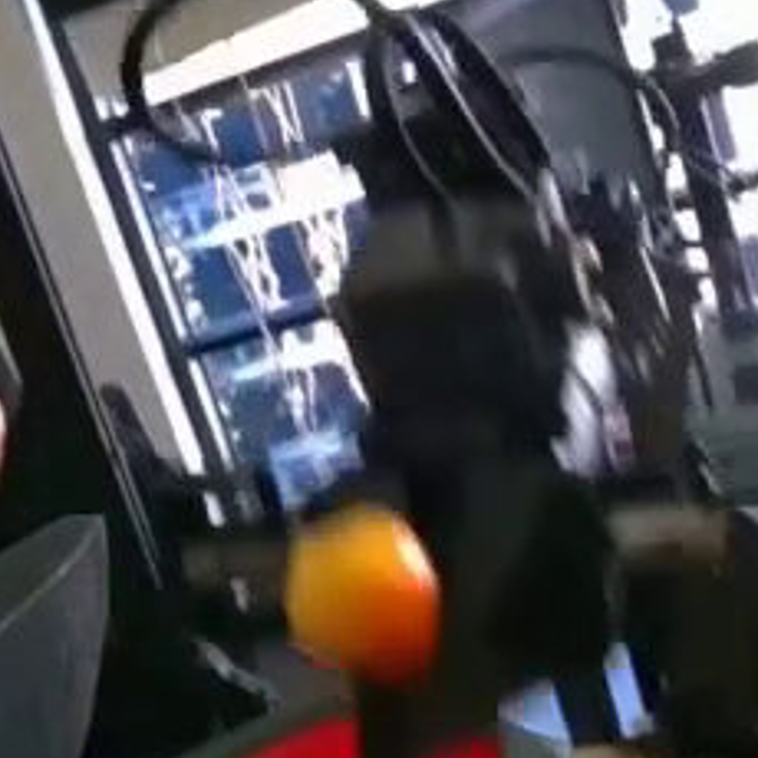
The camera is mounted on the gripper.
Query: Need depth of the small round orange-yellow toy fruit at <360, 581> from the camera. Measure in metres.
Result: The small round orange-yellow toy fruit at <360, 581> sits about 0.223 m away.
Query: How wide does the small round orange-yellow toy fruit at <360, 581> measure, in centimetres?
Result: roughly 3.2 cm
